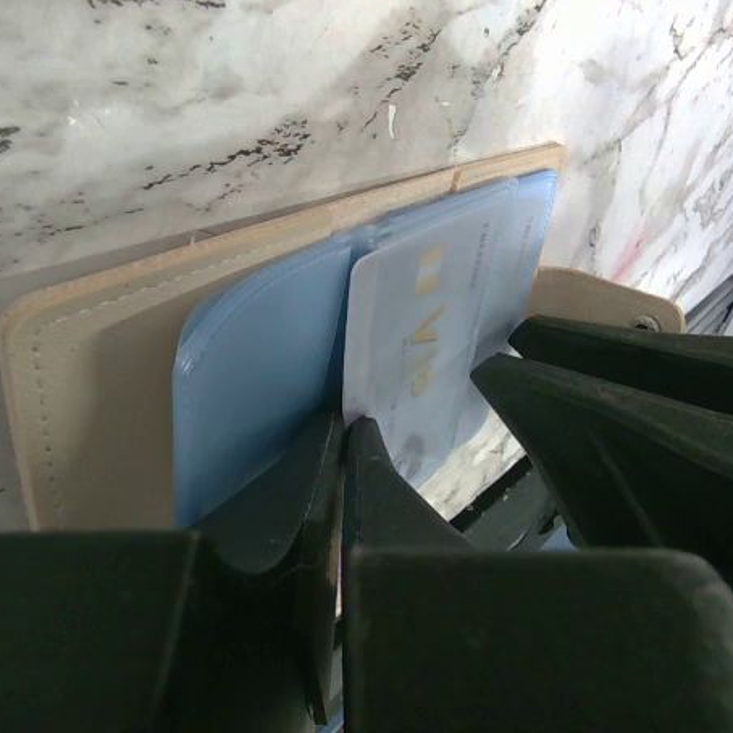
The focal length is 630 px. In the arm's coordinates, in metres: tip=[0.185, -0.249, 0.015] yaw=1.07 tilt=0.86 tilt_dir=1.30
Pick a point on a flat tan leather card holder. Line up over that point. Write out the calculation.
Flat tan leather card holder: at (91, 378)
Where the gripper would land: (320, 419)
Error right in the image ≈ -0.048 m
Error up in the image ≈ 0.049 m
Image right, in the arm's axes = (cos(yaw), sin(yaw)) = (cos(1.07), sin(1.07)) = (0.480, 0.877)
Image up, in the arm's axes = (-sin(yaw), cos(yaw)) = (-0.877, 0.480)
Move = error right × image right + error up × image up = -0.048 × (0.480, 0.877) + 0.049 × (-0.877, 0.480) = (-0.066, -0.019) m
Goal = tip + move = (0.185, -0.249) + (-0.066, -0.019) = (0.119, -0.268) m
Length of the move = √((-0.066)² + (-0.019)²) = 0.069 m
Lined up already (within 0.02 m)? 0.069 ≥ 0.02, so no
